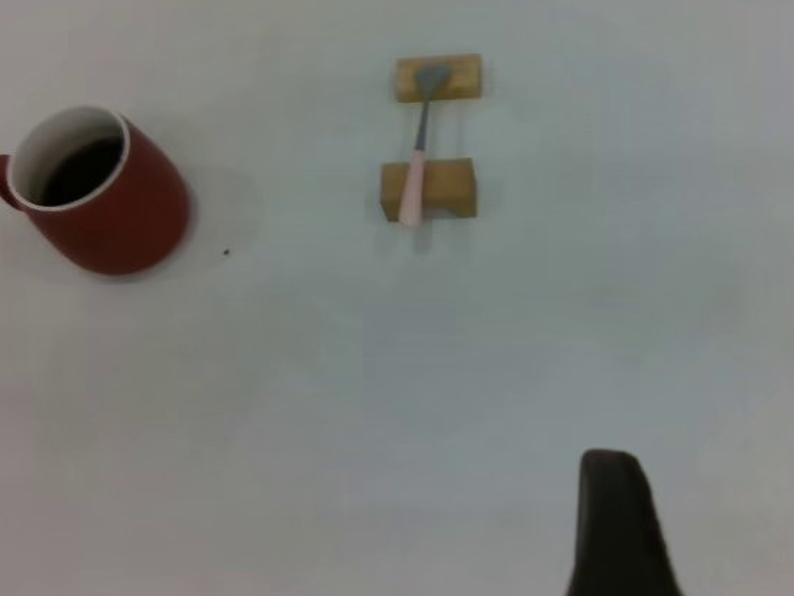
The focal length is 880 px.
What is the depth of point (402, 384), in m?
0.55
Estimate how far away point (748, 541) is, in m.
0.49
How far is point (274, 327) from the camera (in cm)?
57.0
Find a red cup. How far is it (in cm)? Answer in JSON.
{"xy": [129, 222], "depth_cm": 56.4}
